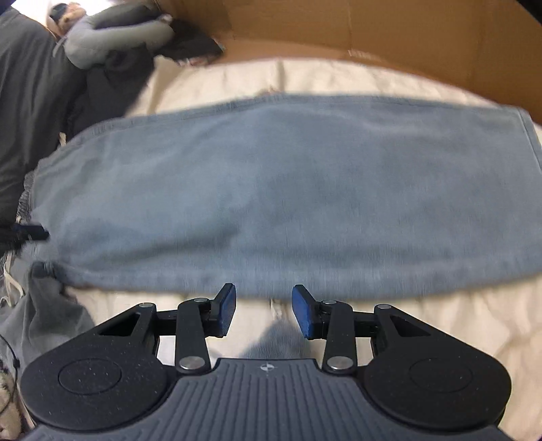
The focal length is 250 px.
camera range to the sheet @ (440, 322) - 15.1 centimeters
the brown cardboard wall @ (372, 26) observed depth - 25.4 centimeters
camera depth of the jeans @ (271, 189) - 23.1 centimeters
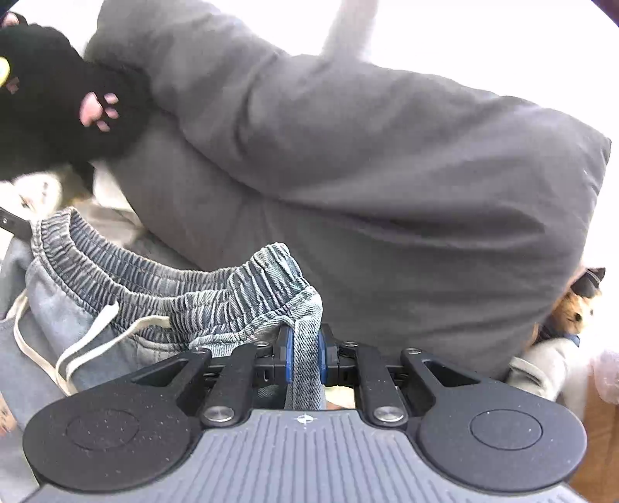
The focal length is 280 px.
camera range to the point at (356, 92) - 26.3 centimeters
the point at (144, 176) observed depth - 40.8 centimeters
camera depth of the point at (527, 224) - 23.1 centimeters
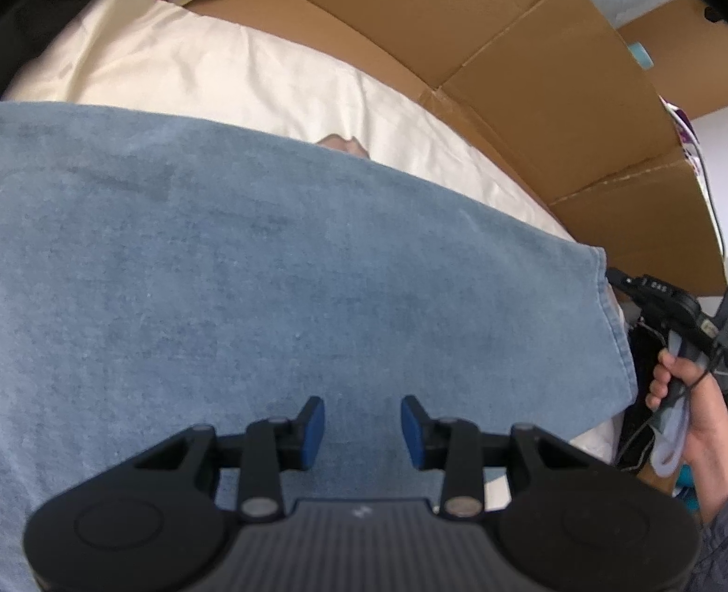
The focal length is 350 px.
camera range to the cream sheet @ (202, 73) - 18.8 centimeters
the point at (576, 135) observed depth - 29.8 centimeters
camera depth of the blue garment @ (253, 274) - 16.7 centimeters
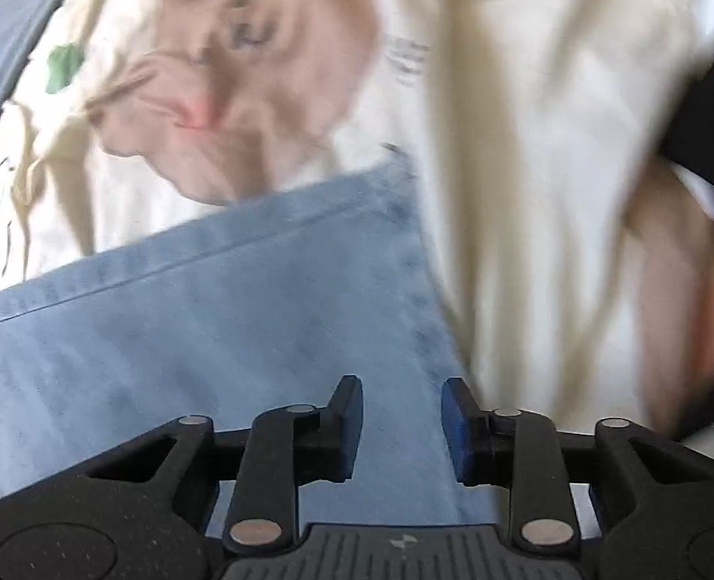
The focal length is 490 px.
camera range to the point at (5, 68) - 39.1 centimeters
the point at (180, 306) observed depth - 27.0 centimeters
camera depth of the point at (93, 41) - 32.3 centimeters
